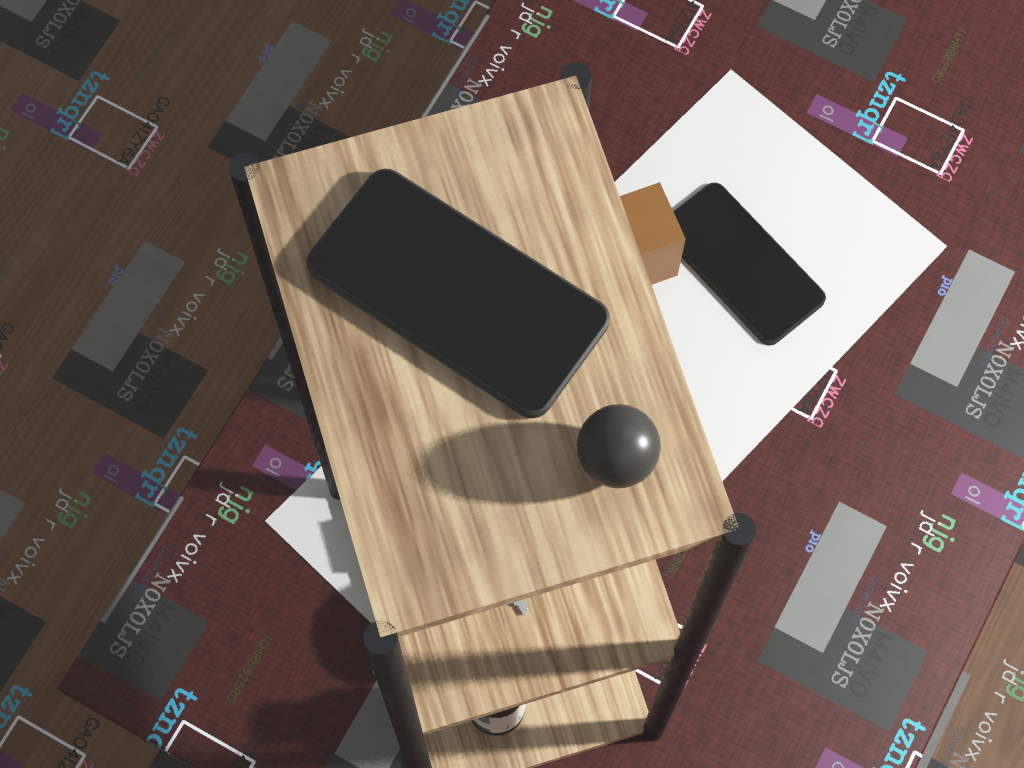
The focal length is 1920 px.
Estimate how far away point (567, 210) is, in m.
1.043
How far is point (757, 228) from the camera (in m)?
1.716
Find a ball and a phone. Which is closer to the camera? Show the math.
Ball: at (618, 446), depth ≈ 95.4 cm
Phone: at (746, 265), depth ≈ 170.4 cm
Depths: 95.4 < 170.4
Closer to the camera: ball
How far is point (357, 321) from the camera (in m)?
1.021
